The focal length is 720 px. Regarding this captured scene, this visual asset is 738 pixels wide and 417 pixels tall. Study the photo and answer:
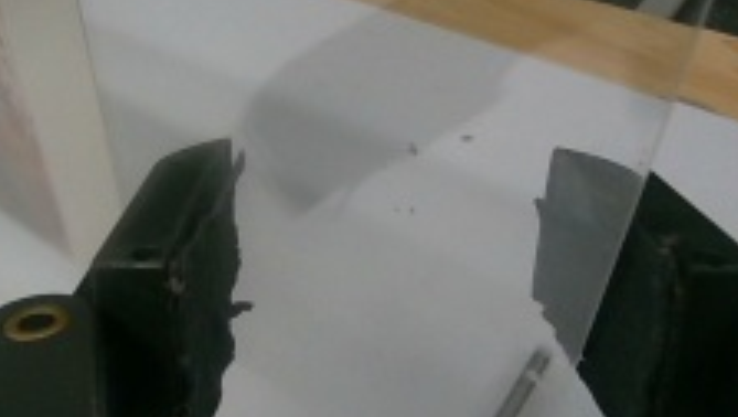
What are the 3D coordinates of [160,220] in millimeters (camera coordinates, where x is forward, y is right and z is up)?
(80, -24, -1)

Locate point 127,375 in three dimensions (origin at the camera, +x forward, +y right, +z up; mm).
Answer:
(75, -26, -18)

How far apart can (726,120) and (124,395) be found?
268 millimetres

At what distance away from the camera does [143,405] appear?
7.6 cm

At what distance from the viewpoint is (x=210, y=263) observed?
8.4cm

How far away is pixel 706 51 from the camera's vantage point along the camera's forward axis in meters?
0.35

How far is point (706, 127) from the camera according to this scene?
0.28 metres

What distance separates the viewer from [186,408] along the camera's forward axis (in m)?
0.08

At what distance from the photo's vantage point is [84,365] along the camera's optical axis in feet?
0.21

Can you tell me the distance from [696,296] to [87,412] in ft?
0.19

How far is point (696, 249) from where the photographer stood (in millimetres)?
77

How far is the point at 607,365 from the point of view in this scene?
8.6 centimetres

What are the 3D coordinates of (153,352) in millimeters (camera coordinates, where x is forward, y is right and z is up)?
(74, -22, -15)

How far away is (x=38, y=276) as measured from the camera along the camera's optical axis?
231mm

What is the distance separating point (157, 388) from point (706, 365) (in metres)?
0.06
